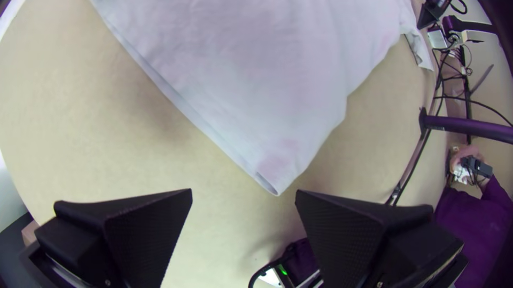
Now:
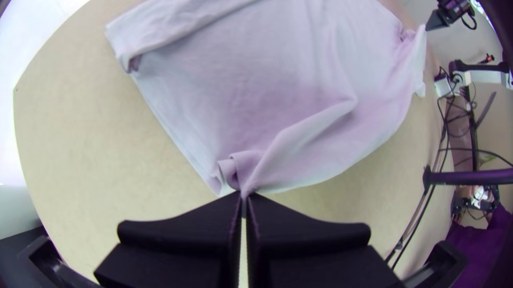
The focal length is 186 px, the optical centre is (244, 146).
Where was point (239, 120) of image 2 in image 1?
[198, 19]
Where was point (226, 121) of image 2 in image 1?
[184, 20]
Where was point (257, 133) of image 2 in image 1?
[218, 30]
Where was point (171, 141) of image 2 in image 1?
[124, 49]
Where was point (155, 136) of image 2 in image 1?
[109, 48]
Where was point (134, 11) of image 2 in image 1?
out of view
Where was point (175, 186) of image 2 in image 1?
[124, 96]
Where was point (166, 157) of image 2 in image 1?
[118, 66]
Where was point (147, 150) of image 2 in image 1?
[99, 63]
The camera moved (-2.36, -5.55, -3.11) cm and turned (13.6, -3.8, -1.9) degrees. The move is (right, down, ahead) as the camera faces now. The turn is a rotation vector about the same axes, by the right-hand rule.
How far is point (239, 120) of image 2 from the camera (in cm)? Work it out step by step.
In image 1: (198, 19)
Lens distortion: too large to triangulate
Depth by eye ≈ 19.4 cm
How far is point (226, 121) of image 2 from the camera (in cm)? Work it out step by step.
In image 1: (184, 20)
Lens distortion: too large to triangulate
Depth by eye ≈ 19.1 cm
